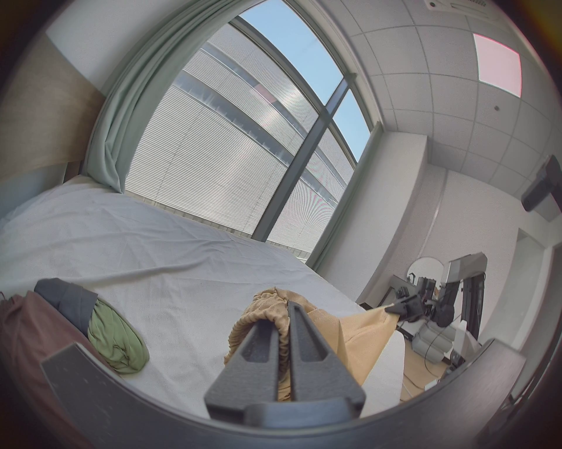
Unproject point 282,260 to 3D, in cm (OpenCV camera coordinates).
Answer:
(1.0, 29.6, 126.3)

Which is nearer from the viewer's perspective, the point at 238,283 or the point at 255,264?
the point at 238,283

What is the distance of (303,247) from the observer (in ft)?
6.835

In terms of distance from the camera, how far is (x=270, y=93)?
1.095m

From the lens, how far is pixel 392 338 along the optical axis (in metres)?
0.676

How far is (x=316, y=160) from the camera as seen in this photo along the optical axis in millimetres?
1650

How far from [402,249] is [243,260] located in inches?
98.42

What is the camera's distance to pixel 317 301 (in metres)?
0.806

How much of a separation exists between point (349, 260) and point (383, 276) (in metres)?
0.825

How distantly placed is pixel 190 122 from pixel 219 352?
1.253 meters

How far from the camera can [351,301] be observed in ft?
3.451

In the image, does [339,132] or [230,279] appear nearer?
[230,279]

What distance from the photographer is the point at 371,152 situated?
208.6 cm

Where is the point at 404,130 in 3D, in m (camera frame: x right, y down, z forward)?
(2.062, -1.577, 1.834)

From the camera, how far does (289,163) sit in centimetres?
154.1

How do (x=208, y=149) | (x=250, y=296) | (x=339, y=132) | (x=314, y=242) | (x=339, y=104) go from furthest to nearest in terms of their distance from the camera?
1. (x=314, y=242)
2. (x=339, y=132)
3. (x=339, y=104)
4. (x=208, y=149)
5. (x=250, y=296)

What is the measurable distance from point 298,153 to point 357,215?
1.213 metres

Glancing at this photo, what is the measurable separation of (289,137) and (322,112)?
583 millimetres

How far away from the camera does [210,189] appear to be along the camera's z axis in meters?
1.140

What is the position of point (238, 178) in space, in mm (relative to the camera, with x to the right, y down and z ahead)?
(-362, -406, 1260)

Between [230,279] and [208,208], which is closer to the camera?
[230,279]

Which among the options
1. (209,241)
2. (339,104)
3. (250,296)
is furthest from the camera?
(339,104)

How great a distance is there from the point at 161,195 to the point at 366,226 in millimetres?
2282
